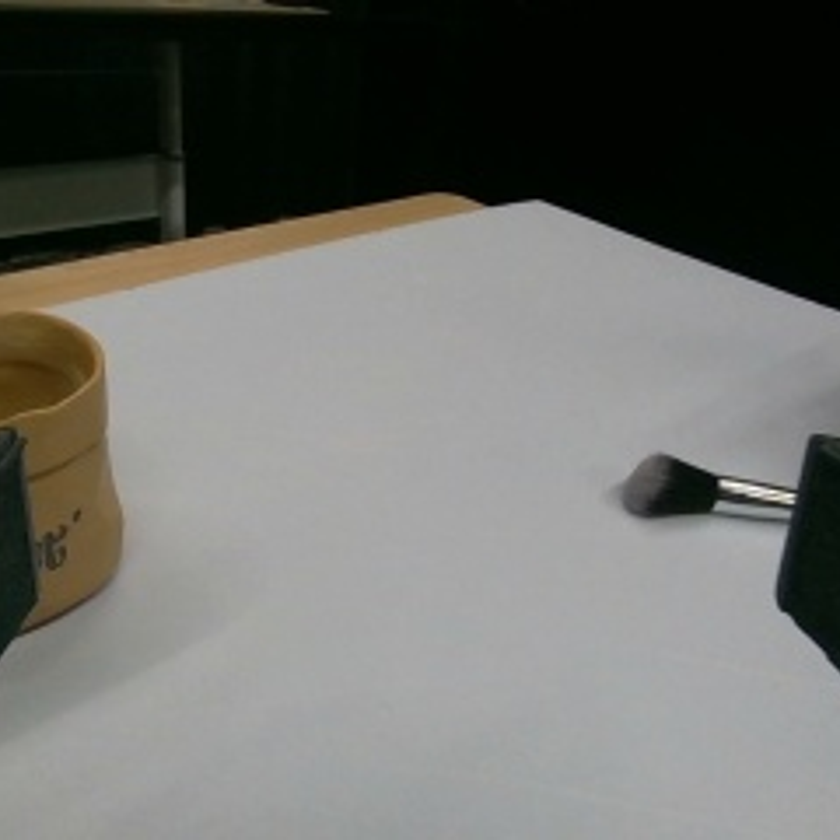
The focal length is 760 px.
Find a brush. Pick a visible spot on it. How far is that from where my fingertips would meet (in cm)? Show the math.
Where the fingertips would meet: at (395, 471), depth ≈ 11.4 cm
Brush: at (670, 488), depth ≈ 30.2 cm
Forward = object depth - fingertip depth = 30.2 - 11.4 = 18.8 cm
Right of the fingertips ≈ 12.6 cm
Down from the fingertips ≈ 1.9 cm
Total distance = √(forward² + right² + down²) = √(18.8² + 12.6² + 1.9²) = 22.7 cm
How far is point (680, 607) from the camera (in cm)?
26.8
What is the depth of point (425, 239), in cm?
56.6
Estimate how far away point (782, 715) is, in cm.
23.3
